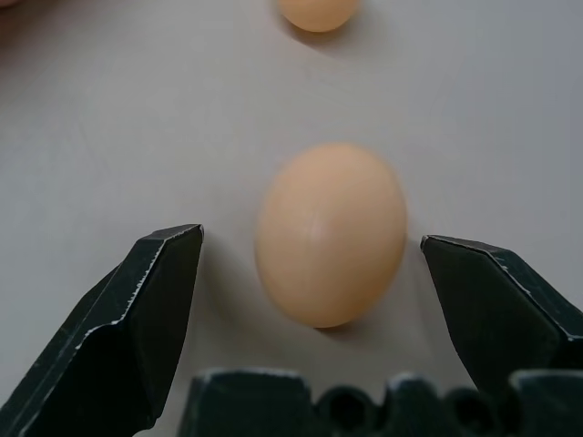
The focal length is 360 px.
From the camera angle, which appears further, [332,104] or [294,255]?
[332,104]

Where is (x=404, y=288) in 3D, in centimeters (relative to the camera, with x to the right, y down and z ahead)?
(3.5, 2.1, 10.8)

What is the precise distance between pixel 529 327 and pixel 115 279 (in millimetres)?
73

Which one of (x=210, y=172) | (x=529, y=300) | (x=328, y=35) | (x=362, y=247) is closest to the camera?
(x=529, y=300)

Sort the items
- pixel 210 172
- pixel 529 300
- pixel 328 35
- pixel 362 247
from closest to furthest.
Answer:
pixel 529 300 < pixel 362 247 < pixel 210 172 < pixel 328 35

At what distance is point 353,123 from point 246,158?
0.044m

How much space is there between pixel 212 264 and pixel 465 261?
0.221 feet

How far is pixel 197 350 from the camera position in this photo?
0.312ft

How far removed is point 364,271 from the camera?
0.282ft

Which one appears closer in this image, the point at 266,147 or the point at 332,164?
the point at 332,164

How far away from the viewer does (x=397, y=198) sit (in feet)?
0.308

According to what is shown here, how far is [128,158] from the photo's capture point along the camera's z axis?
0.120 meters

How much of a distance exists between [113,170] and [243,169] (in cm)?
4.2

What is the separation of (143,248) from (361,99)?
0.105 m

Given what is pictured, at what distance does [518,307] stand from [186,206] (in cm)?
9.1

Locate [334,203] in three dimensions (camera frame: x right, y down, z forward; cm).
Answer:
(1.1, -0.3, 8.5)

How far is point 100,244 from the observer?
10.6cm

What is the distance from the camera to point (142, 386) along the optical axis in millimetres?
62

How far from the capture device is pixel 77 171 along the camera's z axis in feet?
0.379

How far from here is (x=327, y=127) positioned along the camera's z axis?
0.135 m

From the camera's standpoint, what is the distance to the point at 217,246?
0.109 meters

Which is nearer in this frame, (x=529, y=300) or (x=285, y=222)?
(x=529, y=300)

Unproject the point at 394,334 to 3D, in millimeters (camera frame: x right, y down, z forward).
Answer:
(31, 33, 102)
